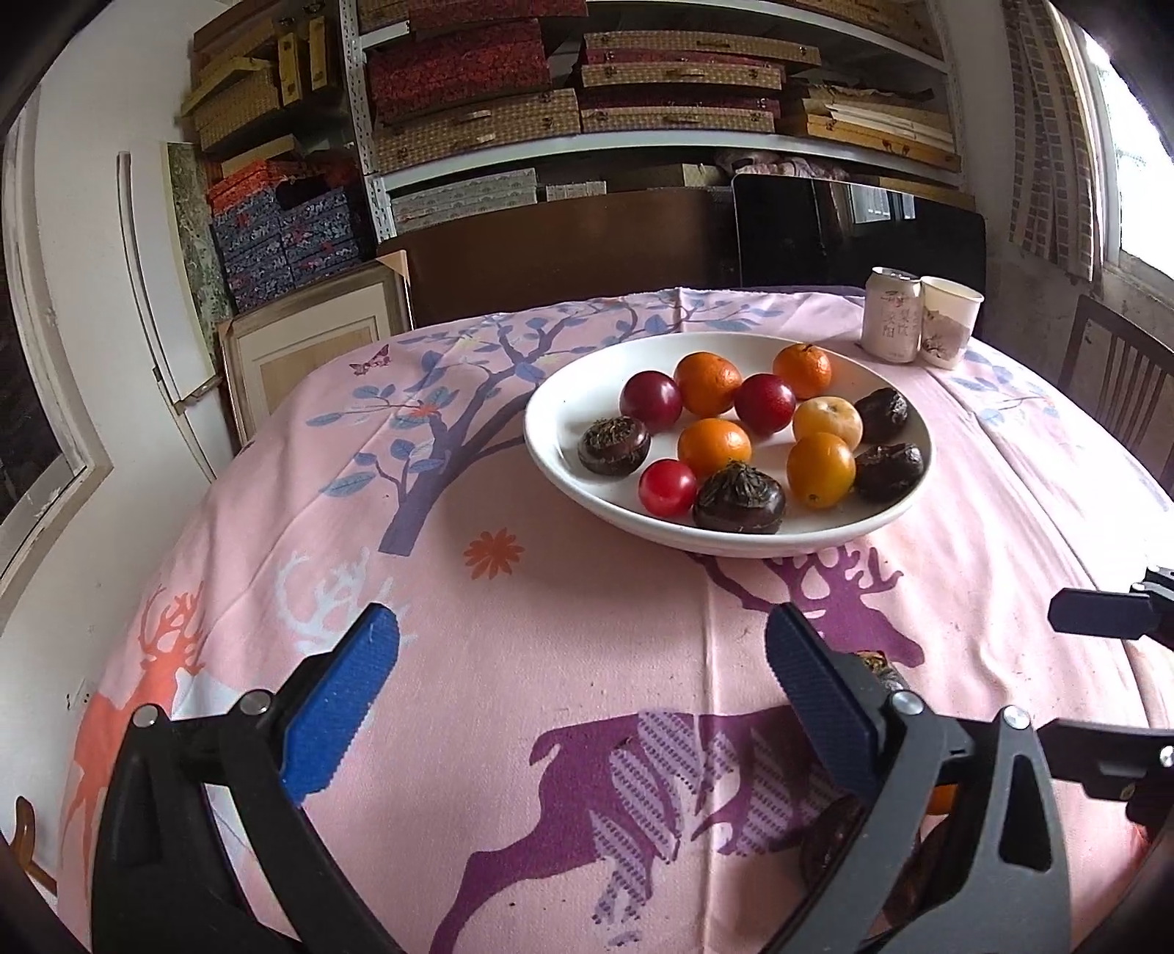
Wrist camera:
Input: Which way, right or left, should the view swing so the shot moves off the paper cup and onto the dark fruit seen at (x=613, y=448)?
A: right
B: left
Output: B
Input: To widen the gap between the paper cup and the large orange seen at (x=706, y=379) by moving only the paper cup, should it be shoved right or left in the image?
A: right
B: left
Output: A
